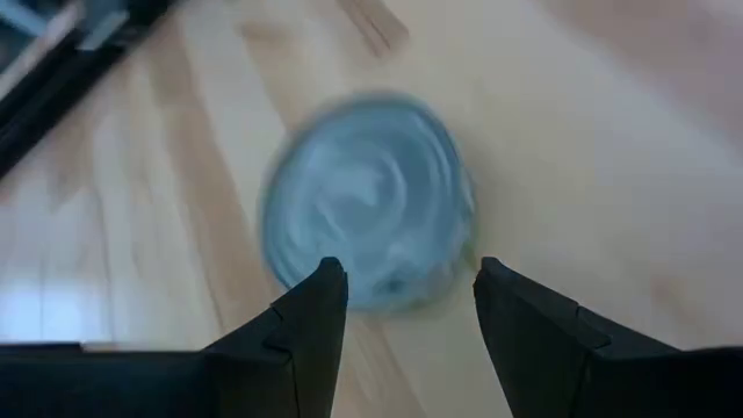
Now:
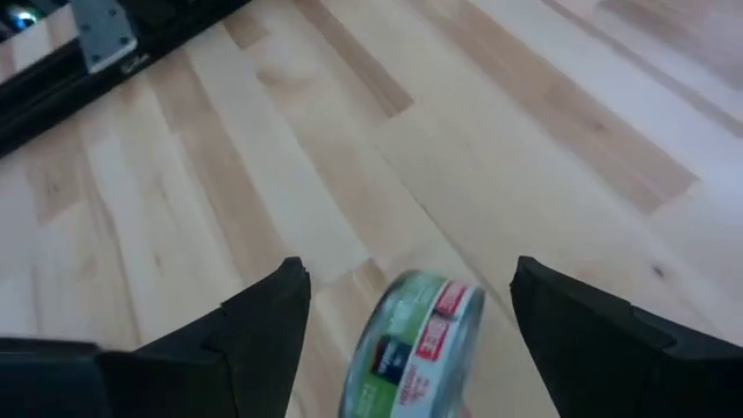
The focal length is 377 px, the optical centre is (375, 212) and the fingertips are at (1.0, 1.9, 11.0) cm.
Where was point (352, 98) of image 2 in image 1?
[336, 41]
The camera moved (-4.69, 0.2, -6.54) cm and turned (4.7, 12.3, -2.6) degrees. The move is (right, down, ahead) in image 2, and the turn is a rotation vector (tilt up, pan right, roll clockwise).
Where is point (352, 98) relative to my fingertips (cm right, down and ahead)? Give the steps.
Match in image 1: (336, 41)
Lens distortion: small
With the camera's turn undone = (336, 41) rotated by (-4.7, -12.3, 2.6) degrees = (261, 67)
Parallax in x = 261 - 352 = -91 px
Pixels from centre = 261 - 375 = -114 px
Depth = (focal length · move right - pixels from centre · move ahead) / parallax = (377 · (-4.69) - (-114) · (-6.54)) / (-91) = (-1768.13 - 745.56) / (-91) = -2513.69 / (-91) = 27.6 cm
Right of the camera = (x - centre x) · depth / focal length = (352 - 375) · 27.6 / 377 = -1.7 cm
Down from the camera = (y - centre y) · depth / focal length = (98 - 212) · 27.6 / 377 = -8.3 cm
From the fingertips = (right, down, depth) - fingertips = (-1.7, -8.3, 27.6) - (1.0, 1.9, 11.0) = (-2.7, -10.2, 16.6) cm
Between the fingers? no
